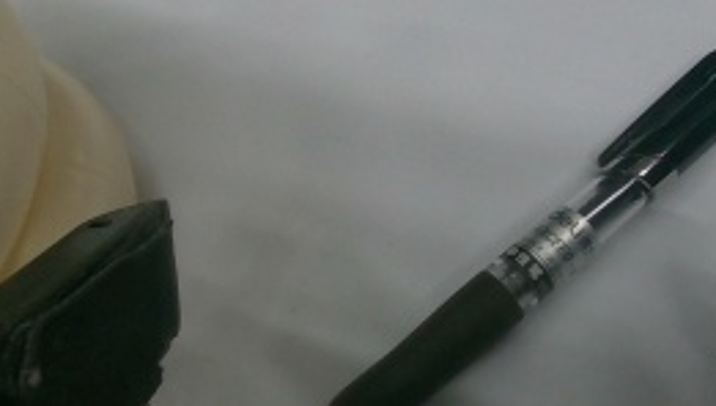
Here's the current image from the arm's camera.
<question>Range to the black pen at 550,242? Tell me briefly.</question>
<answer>About 4.4 inches.</answer>
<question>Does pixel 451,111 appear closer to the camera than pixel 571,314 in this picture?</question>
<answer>nope</answer>
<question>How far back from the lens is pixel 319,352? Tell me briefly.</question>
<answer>Estimated at 4.7 inches.</answer>
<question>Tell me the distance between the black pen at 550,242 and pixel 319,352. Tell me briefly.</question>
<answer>Best guess: 2.0 inches.</answer>
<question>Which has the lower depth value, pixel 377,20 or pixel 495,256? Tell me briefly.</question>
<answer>pixel 495,256</answer>
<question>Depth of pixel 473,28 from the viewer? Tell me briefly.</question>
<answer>Close to 5.9 inches.</answer>
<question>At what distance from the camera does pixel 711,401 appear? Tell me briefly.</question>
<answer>Estimated at 4.1 inches.</answer>
